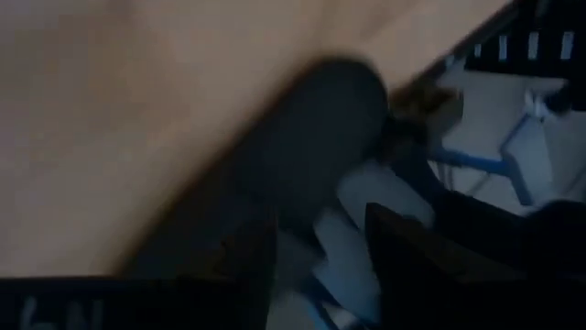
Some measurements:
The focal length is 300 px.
<question>Give me the depth of pixel (238, 52).
[1] 2.0 inches
[2] 7.2 inches
[3] 3.8 inches</question>
<answer>2</answer>
<question>I need to know: is pixel (38, 134) over 14 inches from the camera?
[1] No
[2] Yes</question>
<answer>1</answer>
<question>Find how much deeper pixel (392, 137) is than pixel (119, 185) in this image.
[1] 1.2 inches
[2] 3.7 inches
[3] 1.7 inches
[4] 2.5 inches</question>
<answer>4</answer>
<question>Which of these is closer to the viewer: pixel (332, 154) or pixel (397, 31)?
[1] pixel (397, 31)
[2] pixel (332, 154)</question>
<answer>2</answer>
<question>So how far away from us is pixel (76, 138) in this picture?
[1] 11.3 inches
[2] 5.9 inches</question>
<answer>2</answer>
<question>Pixel (392, 137) from pixel (397, 31), distance?
[1] 13.1 inches
[2] 3.8 inches
[3] 7.1 inches</question>
<answer>2</answer>
